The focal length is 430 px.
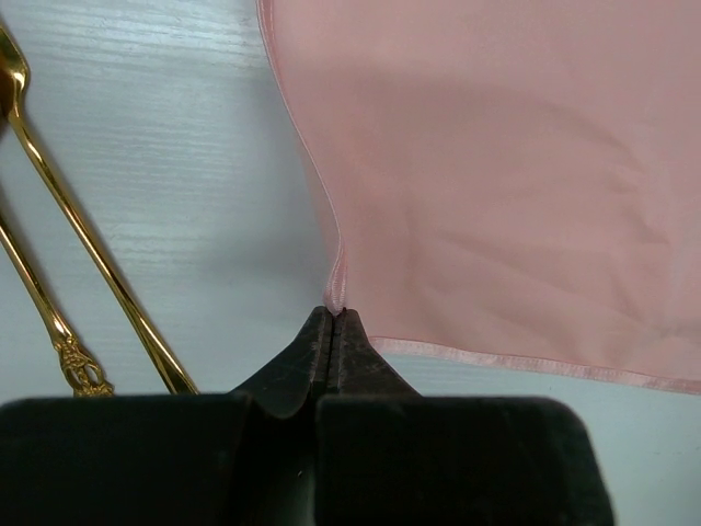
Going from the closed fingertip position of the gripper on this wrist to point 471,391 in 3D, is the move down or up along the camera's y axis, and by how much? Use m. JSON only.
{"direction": "down", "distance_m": 0.050}

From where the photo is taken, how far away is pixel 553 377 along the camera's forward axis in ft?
0.782

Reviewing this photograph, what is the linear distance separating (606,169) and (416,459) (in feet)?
0.683

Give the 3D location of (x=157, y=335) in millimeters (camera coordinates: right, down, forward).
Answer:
(-88, 30, 190)

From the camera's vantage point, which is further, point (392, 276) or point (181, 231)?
point (392, 276)

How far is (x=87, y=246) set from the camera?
16.9 cm

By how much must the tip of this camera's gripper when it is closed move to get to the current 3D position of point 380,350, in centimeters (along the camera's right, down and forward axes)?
(1.9, 2.4, 6.4)

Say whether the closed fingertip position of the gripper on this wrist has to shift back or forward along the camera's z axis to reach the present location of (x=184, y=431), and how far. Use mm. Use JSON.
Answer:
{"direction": "back", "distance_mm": 117}

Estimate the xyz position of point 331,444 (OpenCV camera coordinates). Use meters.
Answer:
(-0.002, 0.013, 0.032)

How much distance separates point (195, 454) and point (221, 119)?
6.05 inches

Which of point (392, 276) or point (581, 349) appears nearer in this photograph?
point (392, 276)

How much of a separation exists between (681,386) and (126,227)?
1.038 feet

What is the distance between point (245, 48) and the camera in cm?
15.5

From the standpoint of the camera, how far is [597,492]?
0.030 m

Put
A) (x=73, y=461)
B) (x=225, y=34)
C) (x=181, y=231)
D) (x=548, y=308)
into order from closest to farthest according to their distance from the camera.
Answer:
(x=73, y=461) → (x=225, y=34) → (x=181, y=231) → (x=548, y=308)

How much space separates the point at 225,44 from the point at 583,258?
0.187 m

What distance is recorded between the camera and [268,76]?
6.28 inches

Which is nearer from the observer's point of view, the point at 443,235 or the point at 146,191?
the point at 146,191

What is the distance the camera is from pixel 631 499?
29.1 cm

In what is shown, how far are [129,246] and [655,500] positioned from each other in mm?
367

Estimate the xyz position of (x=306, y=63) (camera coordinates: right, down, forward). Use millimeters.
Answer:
(-18, -77, 160)

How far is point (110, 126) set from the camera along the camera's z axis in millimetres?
157

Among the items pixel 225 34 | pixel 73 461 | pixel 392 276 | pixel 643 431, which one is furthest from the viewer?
pixel 643 431

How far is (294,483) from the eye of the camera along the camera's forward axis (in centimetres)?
6.0

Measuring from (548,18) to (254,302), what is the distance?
0.168 metres

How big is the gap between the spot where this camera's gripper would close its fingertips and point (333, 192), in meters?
0.057

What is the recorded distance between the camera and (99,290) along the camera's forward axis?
17.9 cm
